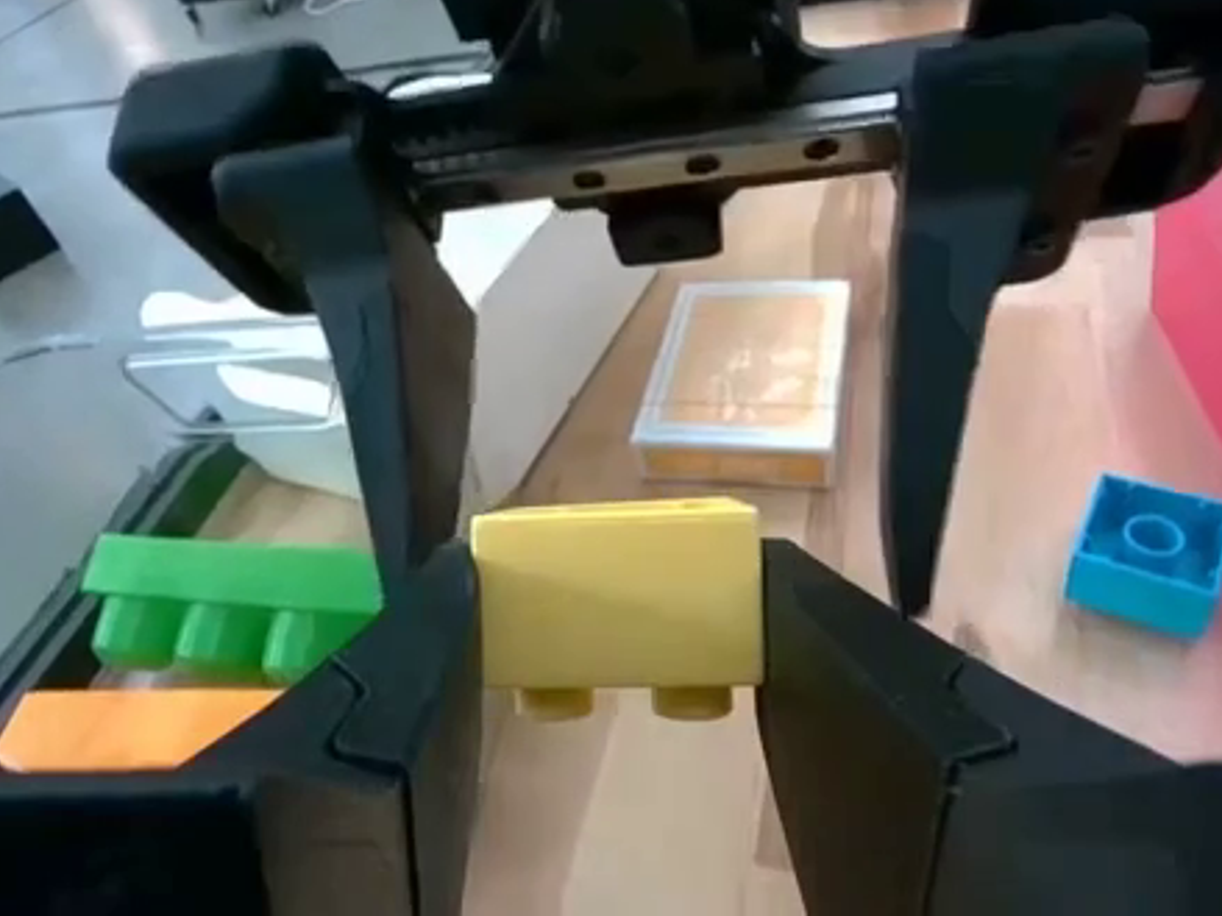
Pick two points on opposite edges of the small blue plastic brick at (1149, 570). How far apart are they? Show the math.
Actual size ~ 3.6 cm
Endpoints: (1133, 622), (1174, 495)
Apparent size = sqrt((1174 - 1133)**2 + (622 - 495)**2) = 133 px
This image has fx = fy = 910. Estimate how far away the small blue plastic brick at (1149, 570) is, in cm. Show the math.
Depth = focal length * actual size / apparent size = 910 * 3.6 / 133 = 24.6 cm
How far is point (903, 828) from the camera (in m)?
0.067
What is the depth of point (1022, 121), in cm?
11.9
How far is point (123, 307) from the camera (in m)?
2.322
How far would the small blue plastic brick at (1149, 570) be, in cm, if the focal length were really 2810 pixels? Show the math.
Depth = focal length * actual size / apparent size = 2810 * 3.6 / 133 = 76.1 cm
